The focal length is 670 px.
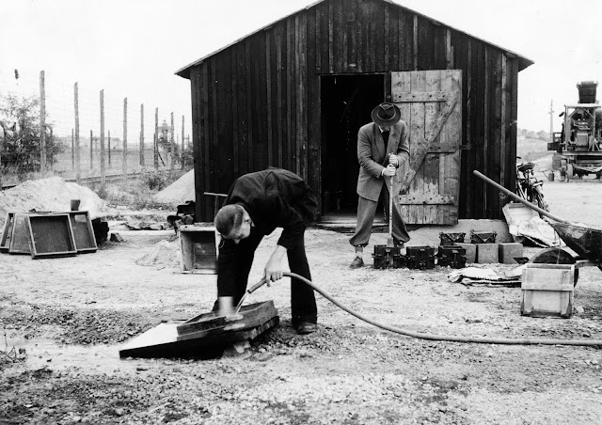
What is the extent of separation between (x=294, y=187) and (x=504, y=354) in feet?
6.67

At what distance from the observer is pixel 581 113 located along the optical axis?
28.3m

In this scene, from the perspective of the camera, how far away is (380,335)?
5.59 m

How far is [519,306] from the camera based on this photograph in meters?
6.66

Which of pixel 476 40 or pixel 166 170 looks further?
pixel 166 170

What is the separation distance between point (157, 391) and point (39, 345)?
1.74 m

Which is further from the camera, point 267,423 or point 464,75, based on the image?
point 464,75

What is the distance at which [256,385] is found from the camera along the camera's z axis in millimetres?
4383

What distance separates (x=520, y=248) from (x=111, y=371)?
6537 millimetres

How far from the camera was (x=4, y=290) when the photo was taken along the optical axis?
26.3ft

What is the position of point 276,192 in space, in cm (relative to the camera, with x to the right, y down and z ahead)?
(-18, -15, 495)

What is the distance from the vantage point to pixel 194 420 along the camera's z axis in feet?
12.6

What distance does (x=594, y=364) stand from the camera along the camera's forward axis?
480cm

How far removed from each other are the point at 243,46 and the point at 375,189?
451cm

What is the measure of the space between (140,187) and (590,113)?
1890cm

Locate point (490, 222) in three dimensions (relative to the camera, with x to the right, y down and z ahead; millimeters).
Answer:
(3296, 172, 11609)

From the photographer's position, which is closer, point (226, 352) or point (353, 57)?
point (226, 352)

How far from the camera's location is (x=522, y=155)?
49656mm

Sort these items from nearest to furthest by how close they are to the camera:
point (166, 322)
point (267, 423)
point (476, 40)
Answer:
point (267, 423), point (166, 322), point (476, 40)

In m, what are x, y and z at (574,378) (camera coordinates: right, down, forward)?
(1.84, 1.12, 4.51)

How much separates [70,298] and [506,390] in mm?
5043

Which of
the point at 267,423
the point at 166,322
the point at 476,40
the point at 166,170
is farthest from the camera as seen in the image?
the point at 166,170

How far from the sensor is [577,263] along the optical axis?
267 inches
